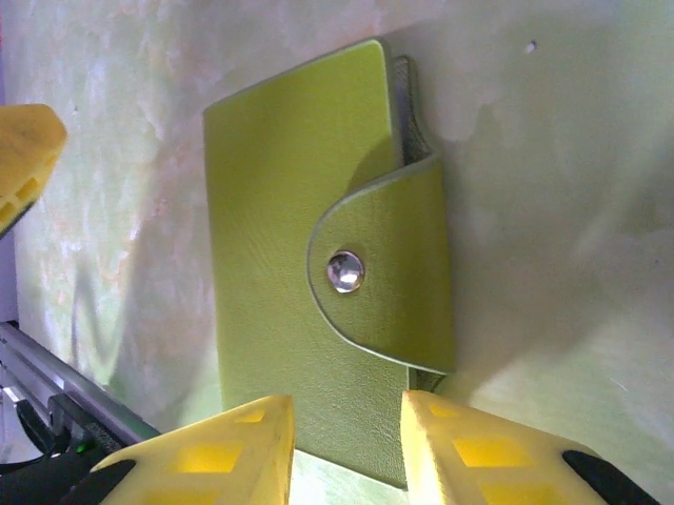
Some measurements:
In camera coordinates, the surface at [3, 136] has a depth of 153mm.
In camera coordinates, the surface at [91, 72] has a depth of 240mm.
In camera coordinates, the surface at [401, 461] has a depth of 100mm.
